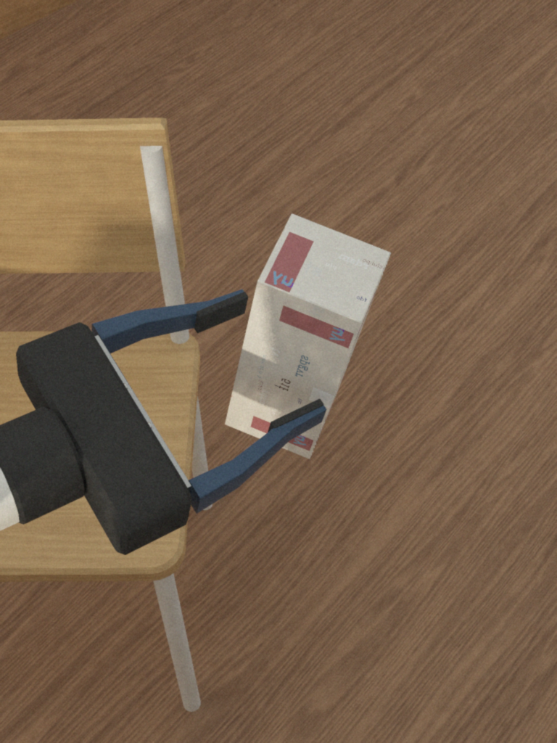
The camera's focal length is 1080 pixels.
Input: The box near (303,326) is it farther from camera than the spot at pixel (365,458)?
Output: nope
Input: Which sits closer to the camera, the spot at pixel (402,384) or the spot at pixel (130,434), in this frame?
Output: the spot at pixel (130,434)
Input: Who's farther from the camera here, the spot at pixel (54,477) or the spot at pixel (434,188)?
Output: the spot at pixel (434,188)
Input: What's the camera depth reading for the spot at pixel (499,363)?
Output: 2.17 meters
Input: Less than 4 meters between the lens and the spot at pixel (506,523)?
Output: yep
